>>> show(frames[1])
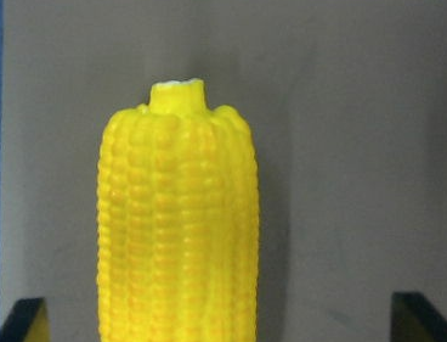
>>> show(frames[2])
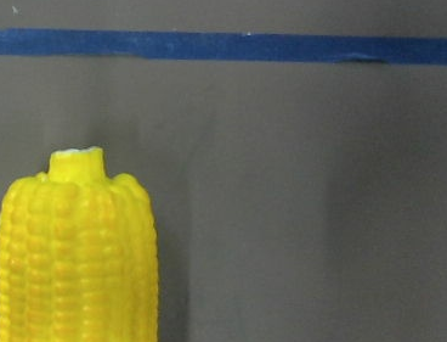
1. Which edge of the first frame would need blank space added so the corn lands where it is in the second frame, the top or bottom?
Top
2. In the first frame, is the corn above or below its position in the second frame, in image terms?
Above
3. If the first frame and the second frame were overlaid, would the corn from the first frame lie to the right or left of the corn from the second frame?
Right
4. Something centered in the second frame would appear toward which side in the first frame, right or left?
Right
